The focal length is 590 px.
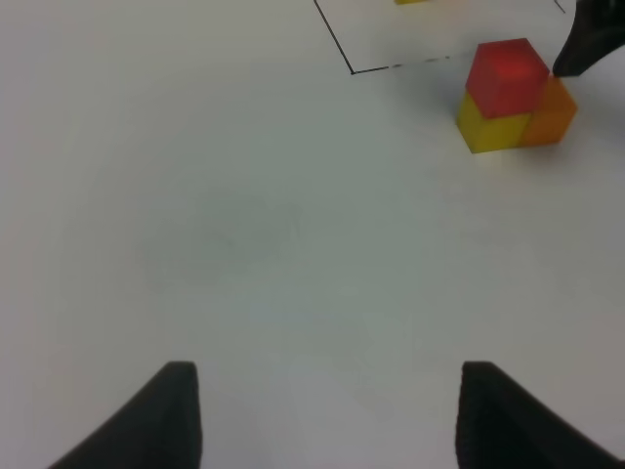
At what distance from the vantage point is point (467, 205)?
0.440m

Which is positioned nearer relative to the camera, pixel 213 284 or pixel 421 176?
pixel 213 284

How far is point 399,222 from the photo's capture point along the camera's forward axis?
428 mm

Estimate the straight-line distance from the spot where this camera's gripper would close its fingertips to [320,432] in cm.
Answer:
22.0

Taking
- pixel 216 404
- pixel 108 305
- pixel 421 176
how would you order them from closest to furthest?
pixel 216 404 → pixel 108 305 → pixel 421 176

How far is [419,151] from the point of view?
47.2cm

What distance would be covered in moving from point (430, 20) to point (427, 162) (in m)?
0.191

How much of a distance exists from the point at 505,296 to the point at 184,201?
23.4cm

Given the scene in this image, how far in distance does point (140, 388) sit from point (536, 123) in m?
0.342

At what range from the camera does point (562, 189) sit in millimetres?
453

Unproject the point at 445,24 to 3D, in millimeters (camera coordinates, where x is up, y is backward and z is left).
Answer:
(205, -575, -123)

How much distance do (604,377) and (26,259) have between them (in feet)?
1.225

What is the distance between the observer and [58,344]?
0.358 meters

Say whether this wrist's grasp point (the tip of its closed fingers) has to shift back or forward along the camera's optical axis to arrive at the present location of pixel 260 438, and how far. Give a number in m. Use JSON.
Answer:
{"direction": "forward", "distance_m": 0.202}

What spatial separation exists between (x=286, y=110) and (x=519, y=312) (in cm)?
24.7

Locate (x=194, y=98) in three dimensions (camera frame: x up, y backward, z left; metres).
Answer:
(0.119, -0.504, 0.104)

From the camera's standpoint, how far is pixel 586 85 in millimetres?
524

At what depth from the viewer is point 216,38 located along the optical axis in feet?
1.818

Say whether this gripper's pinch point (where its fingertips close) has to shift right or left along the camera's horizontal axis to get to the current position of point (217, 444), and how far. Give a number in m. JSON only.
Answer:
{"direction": "left", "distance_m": 0.058}

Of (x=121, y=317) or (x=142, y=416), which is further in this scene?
(x=121, y=317)

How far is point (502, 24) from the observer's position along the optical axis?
1.892 feet

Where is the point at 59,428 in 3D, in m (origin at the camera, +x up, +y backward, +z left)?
(-0.104, -0.326, 0.141)

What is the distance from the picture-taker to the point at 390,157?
0.467 metres

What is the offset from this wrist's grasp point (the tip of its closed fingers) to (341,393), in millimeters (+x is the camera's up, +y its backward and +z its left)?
(-60, -221, -10)

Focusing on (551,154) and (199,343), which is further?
(551,154)

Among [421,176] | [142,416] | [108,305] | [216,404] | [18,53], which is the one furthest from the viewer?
[18,53]

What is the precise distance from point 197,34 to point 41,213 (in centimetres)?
23.4
